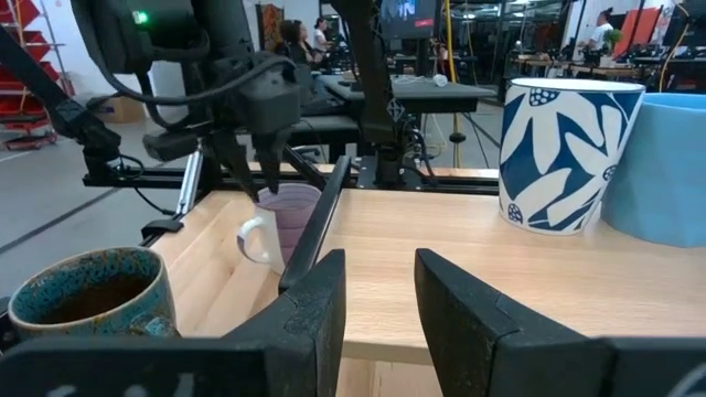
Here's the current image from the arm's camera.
> How much does the wrist need to advance for the fingertips to be even with the blue mug near (655, 194)?
Approximately 14.3 cm
> TCP to the teal mug near (102, 293), side/vertical/depth components?
Left: 23.0 cm, down: 13.1 cm and forward: 16.7 cm
> What's the sideways correction so the jaws line up with the blue mug near (655, 194)?
Right: 20.8 cm
